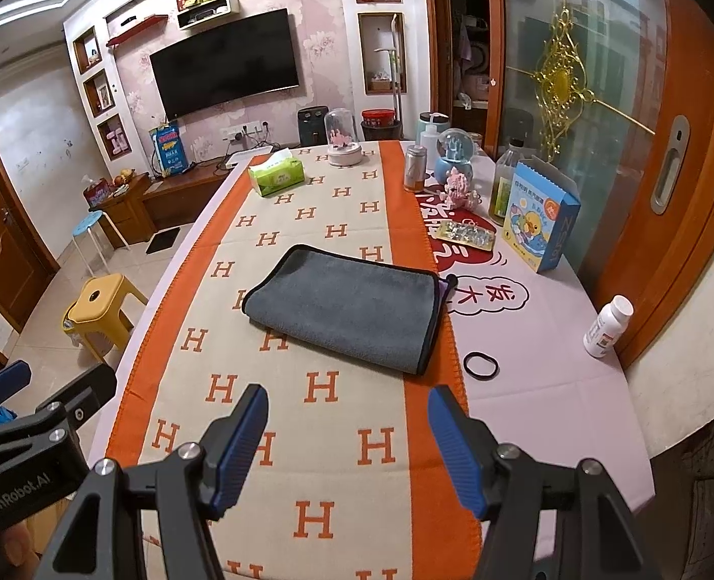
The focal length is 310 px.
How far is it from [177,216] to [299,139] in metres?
1.143

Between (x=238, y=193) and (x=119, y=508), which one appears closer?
(x=119, y=508)

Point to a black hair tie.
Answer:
[480, 365]

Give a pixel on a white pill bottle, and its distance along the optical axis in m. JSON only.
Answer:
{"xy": [608, 326], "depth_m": 0.337}

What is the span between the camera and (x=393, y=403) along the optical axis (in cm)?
37.1

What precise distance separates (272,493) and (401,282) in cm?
36.8

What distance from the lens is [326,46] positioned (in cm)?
163.9

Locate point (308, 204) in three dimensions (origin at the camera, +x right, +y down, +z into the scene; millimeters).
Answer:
(-118, -210, 730)

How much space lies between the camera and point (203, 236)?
0.683 m

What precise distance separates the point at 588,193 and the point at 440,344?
47.2 centimetres

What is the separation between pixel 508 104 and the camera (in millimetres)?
734

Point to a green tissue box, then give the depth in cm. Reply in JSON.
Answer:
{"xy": [277, 174], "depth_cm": 77.0}

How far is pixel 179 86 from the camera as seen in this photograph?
5.463 feet

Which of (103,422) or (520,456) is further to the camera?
(103,422)

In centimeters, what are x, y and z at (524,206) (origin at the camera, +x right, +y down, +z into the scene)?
(30.8, -15.7, 49.9)

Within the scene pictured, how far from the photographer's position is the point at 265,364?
426mm

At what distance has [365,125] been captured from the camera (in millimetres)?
1786

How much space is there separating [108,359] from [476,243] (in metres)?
1.897

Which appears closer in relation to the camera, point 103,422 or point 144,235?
point 103,422

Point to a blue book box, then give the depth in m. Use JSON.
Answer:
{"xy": [543, 218], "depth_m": 0.458}

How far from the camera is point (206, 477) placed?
0.221 feet
